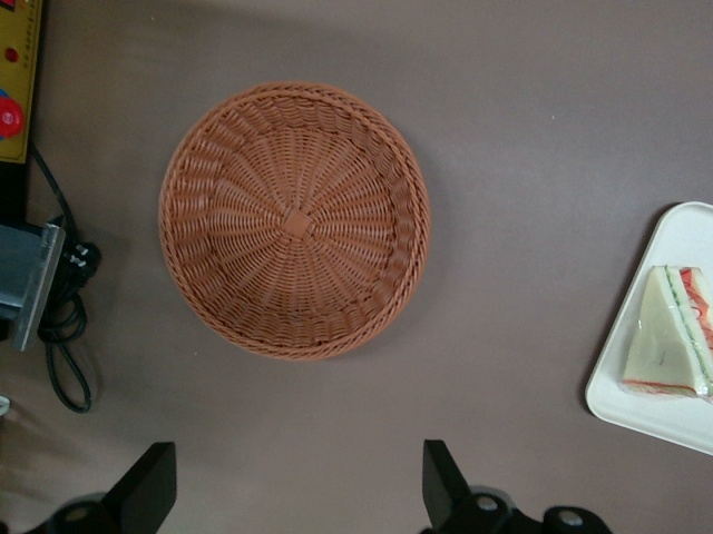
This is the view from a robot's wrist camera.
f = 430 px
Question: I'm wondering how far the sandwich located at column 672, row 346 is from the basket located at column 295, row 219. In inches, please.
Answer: around 16.4 inches

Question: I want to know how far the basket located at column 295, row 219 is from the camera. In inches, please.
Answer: around 19.3 inches

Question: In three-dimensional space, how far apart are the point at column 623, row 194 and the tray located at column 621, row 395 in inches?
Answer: around 9.2 inches

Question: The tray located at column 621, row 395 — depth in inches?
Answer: around 19.8 inches

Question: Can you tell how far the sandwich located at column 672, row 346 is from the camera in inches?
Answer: around 17.1 inches

